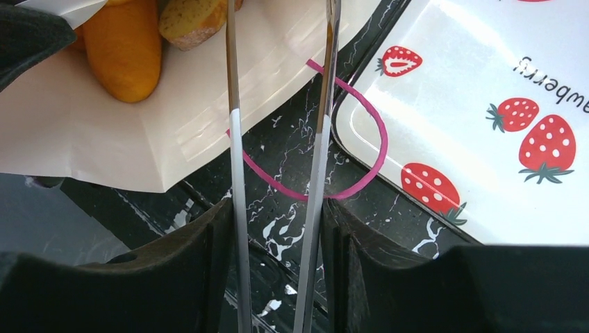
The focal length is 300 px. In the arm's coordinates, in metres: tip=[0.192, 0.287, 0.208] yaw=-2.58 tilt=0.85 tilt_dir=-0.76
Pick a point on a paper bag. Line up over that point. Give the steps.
Paper bag: pixel (98, 140)
Spot straight below the gripper: (330, 173)
Offset right in the image ≈ -0.145 m
Offset up in the image ≈ 0.034 m
Image right, in the arm's axes = (cos(yaw), sin(yaw)) = (cos(-2.58), sin(-2.58)) = (-0.846, -0.533)
Image up, in the arm's axes = (-sin(yaw), cos(yaw)) = (0.533, -0.846)
Move = offset right × image right + offset up × image up = -0.145 × (-0.846, -0.533) + 0.034 × (0.533, -0.846) = (0.141, 0.049) m
New position = tip + move = (0.192, 0.287) + (0.141, 0.049) = (0.333, 0.336) m
Length of the move = √(0.141² + 0.049²) = 0.149 m
Lined up before moving (within 0.02 m)? 0.149 ≥ 0.02, so no
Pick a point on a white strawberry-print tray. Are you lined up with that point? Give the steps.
White strawberry-print tray: pixel (473, 81)
Spot straight below the gripper: (330, 173)
Offset right in the image ≈ 0.141 m
Offset up in the image ≈ 0.093 m
Image right, in the arm's axes = (cos(yaw), sin(yaw)) = (cos(-2.58), sin(-2.58)) = (-0.846, -0.533)
Image up, in the arm's axes = (-sin(yaw), cos(yaw)) = (0.533, -0.846)
Move = offset right × image right + offset up × image up = 0.141 × (-0.846, -0.533) + 0.093 × (0.533, -0.846) = (-0.070, -0.154) m
New position = tip + move = (0.192, 0.287) + (-0.070, -0.154) = (0.122, 0.133) m
Length of the move = √((-0.070)² + (-0.154)²) = 0.169 m
Lined up (within 0.02 m)? 0.169 ≥ 0.02, so no
